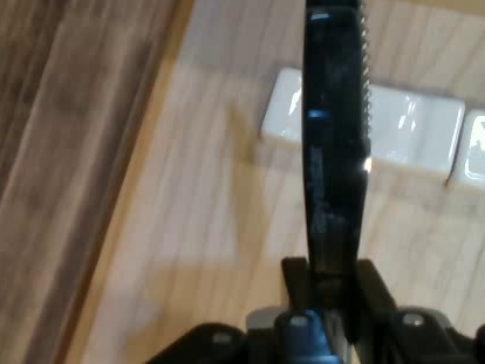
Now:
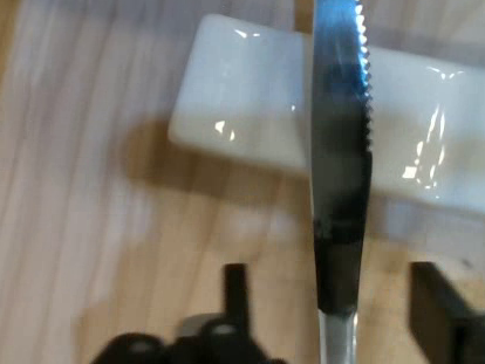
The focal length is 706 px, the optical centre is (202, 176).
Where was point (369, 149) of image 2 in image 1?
[369, 135]
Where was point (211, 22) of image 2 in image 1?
[285, 72]
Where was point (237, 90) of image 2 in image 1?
[299, 108]
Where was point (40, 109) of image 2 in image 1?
[184, 122]
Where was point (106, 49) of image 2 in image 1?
[223, 89]
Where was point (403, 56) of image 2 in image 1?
[389, 91]
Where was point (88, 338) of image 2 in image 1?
[208, 252]
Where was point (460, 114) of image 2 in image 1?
[420, 121]
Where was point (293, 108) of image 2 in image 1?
hidden
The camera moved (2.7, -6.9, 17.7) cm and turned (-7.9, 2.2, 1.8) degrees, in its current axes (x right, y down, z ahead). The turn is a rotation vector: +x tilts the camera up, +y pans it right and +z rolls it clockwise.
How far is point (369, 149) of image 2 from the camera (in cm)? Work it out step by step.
In image 1: (369, 135)
Lens distortion: small
With the camera's turn undone = (369, 135) rotated by (7.9, -2.2, -1.8) degrees = (340, 32)
Shift in y = 32 - 149 = -117 px
Pixels from centre = 32 - 176 = -144 px
Depth = (focal length * move down - pixels from centre * move ahead) / shift = (706 * (-6.9) - (-144) * 17.7) / (-117) = (-4871.4 - (-2548.8)) / (-117) = -2322.6 / (-117) = 19.9 cm
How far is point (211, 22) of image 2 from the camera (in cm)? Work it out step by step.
In image 1: (285, 72)
Lens distortion: small
With the camera's turn undone = (285, 72) rotated by (7.9, -2.2, -1.8) degrees = (255, -32)
Shift in y = -32 - 22 = -54 px
Pixels from centre = -32 - 176 = -208 px
Depth = (focal length * move down - pixels from centre * move ahead) / shift = (706 * (-6.9) - (-208) * 17.7) / (-54) = (-4871.4 - (-3681.6)) / (-54) = -1189.8 / (-54) = 22.0 cm
